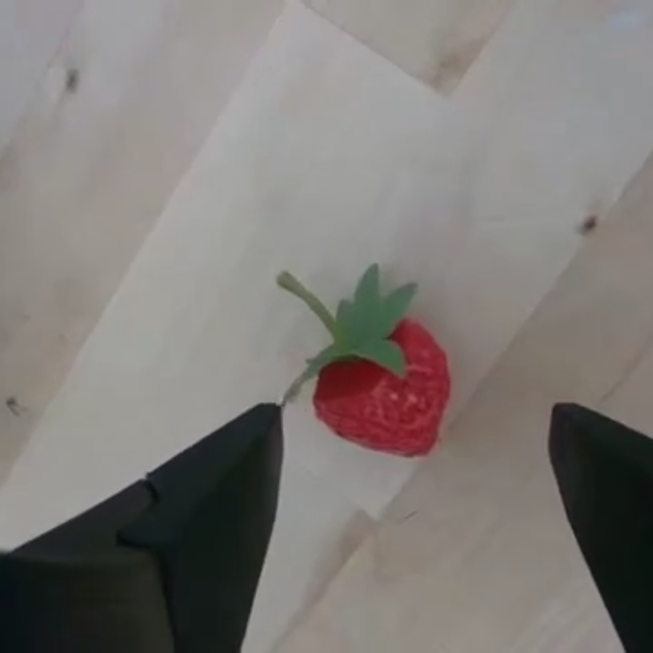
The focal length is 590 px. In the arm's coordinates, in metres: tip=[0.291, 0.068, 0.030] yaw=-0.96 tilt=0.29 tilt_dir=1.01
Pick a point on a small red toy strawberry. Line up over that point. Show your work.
Small red toy strawberry: at (381, 369)
Where the gripper would land: (424, 407)
Offset right in the image ≈ -0.010 m
Offset up in the image ≈ 0.009 m
Image right, in the arm's axes = (cos(yaw), sin(yaw)) = (cos(-0.96), sin(-0.96)) = (0.574, -0.819)
Image up, in the arm's axes = (-sin(yaw), cos(yaw)) = (0.819, 0.574)
Move = offset right × image right + offset up × image up = -0.010 × (0.574, -0.819) + 0.009 × (0.819, 0.574) = (0.002, 0.013) m
Goal = tip + move = (0.291, 0.068) + (0.002, 0.013) = (0.293, 0.081) m
Distance to move = √(0.002² + 0.013²) = 0.013 m
Lined up before the move (within 0.02 m)? 0.013 < 0.02, so yes
